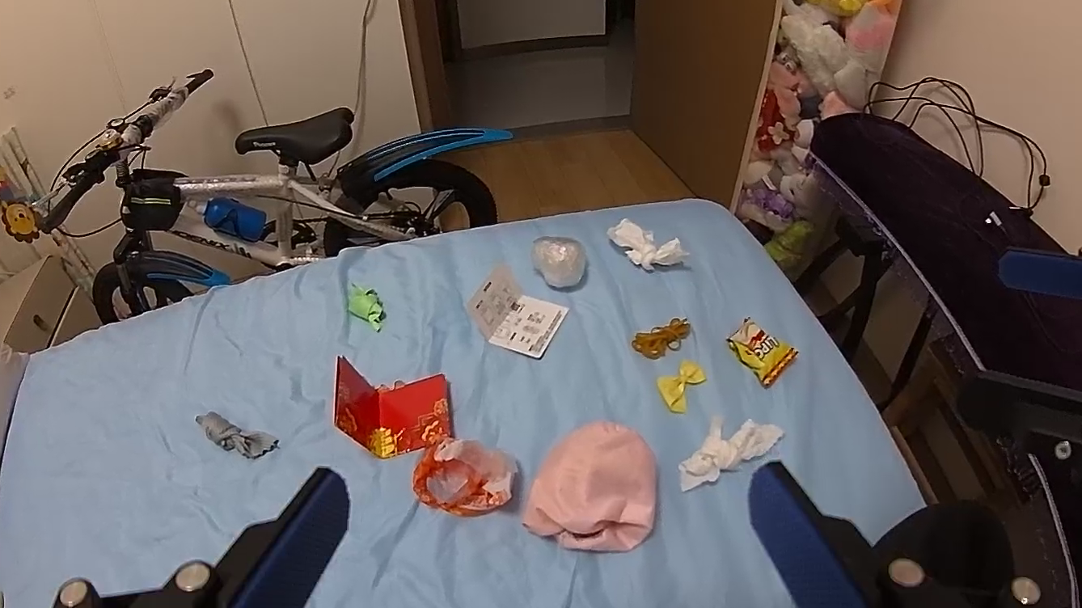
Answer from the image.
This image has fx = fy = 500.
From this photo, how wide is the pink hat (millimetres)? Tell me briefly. Somewhere near 112 millimeters.
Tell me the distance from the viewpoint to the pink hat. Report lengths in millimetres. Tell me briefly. About 420 millimeters.
